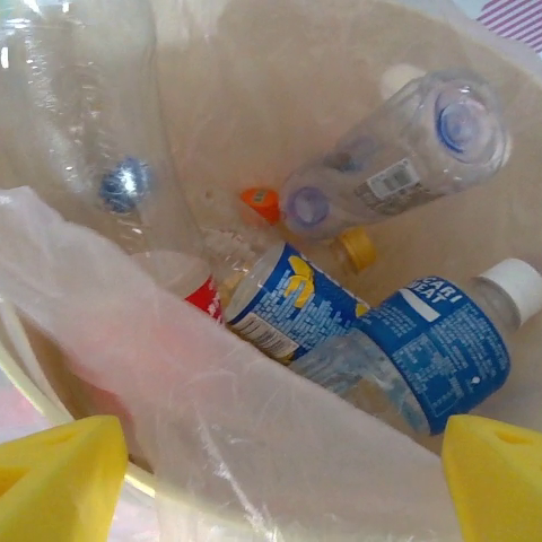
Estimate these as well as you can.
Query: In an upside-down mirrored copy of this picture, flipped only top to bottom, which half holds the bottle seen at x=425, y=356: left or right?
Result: Right
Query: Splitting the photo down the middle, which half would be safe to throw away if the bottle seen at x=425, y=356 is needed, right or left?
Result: Left
